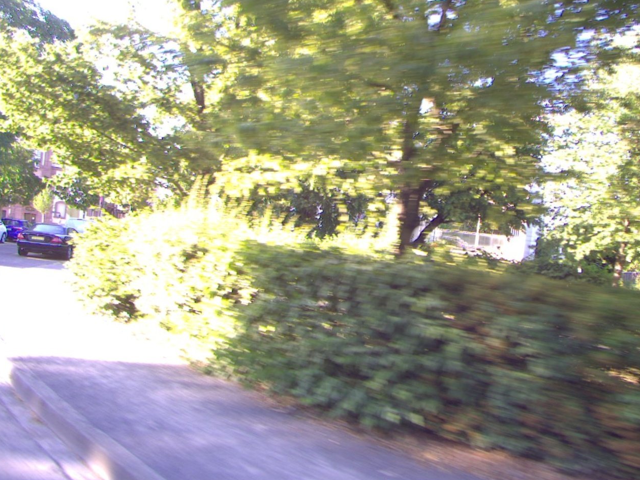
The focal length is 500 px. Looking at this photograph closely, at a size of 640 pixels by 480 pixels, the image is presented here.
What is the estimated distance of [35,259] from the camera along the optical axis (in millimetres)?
21569

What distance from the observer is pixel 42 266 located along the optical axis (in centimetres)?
1856

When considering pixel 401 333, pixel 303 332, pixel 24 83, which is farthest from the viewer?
pixel 24 83

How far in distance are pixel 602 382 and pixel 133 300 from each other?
6386 mm

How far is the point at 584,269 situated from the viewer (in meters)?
18.7

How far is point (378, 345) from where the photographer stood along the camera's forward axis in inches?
161

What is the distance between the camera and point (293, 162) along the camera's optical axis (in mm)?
4707

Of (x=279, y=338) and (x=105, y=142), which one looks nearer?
(x=279, y=338)

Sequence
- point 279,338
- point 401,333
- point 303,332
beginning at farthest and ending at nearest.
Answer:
point 279,338, point 303,332, point 401,333

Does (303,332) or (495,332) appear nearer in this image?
(495,332)

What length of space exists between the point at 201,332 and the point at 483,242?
27830 mm

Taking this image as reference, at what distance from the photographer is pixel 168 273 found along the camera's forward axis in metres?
6.28

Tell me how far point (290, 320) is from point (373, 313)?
953 mm

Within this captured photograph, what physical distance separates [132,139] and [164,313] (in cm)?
390

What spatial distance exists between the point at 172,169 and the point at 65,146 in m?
1.84

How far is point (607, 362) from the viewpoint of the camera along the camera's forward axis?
2926 millimetres

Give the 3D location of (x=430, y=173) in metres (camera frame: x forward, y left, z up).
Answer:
(5.41, -1.20, 0.70)

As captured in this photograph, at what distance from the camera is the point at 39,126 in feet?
29.6

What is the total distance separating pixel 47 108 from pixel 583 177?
30.9ft

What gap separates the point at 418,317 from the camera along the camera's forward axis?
3722 mm

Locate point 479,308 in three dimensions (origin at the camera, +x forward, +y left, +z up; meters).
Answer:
(3.51, -1.16, -0.47)

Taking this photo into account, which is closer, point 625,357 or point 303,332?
point 625,357

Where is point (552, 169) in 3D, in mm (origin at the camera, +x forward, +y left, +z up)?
(5749, -2762, 816)
